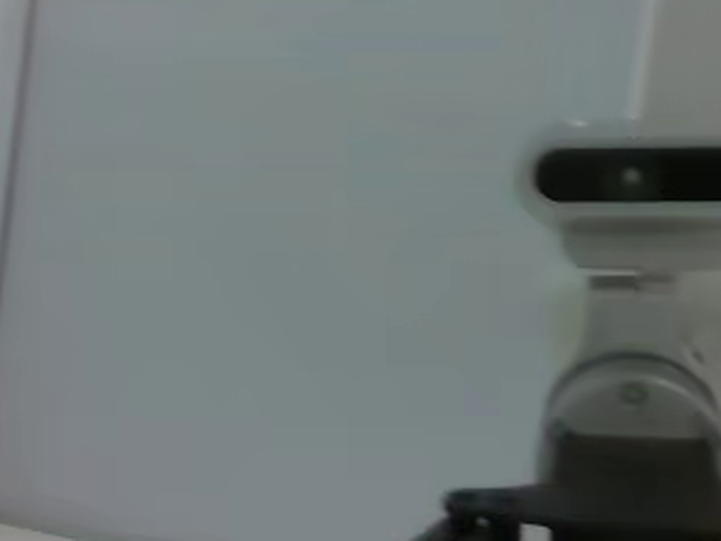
Query: Work out how far point <82, 515> is from the camera's viewpoint. Spell it out.
Result: Nine hundred forty-four millimetres
Query: Work out how far point <362, 274> is from the camera's viewpoint. Spell it out.
Result: Eight hundred ninety-nine millimetres
Query: Work out how far point <487, 137> is from the camera's viewpoint. Spell it out.
Result: Eight hundred seventy-nine millimetres
Query: Work out how far point <482, 235> is from the camera's viewpoint. Spell it out.
Result: Eight hundred eighty-five millimetres
Query: Work out how far point <705, 27> is from the camera's viewpoint. Spell it out.
Result: One thousand seven hundred sixty-nine millimetres
Query: Work out how far point <305, 5> is from the camera's viewpoint. Spell it out.
Result: Eight hundred ninety-five millimetres
Query: Can you tell how far point <645, 5> is from the camera? Spell it out.
Result: Eight hundred sixty-one millimetres
